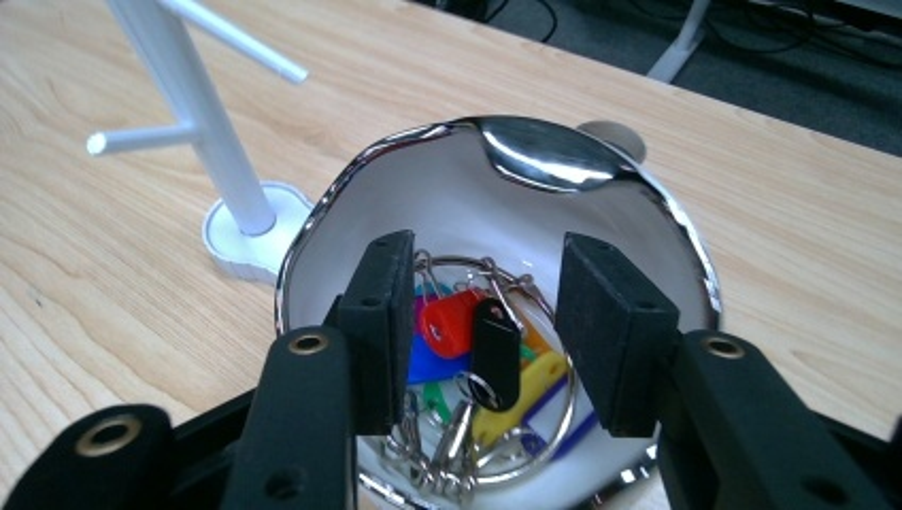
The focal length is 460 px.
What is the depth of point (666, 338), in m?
0.074
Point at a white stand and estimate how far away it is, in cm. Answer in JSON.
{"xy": [254, 219], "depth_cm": 24.1}
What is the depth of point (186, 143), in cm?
18.5
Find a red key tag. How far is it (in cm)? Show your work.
Location: (445, 317)
Edge pixels: (438, 356), (455, 294)
Size in pixels = sqrt((455 - 438)^2 + (356 - 294)^2) = 64 px
True size: about 2.4 cm
Depth = focal length * true size / size in pixels = 460 * 2.4 / 64 = 17.2 cm
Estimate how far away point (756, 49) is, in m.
1.382
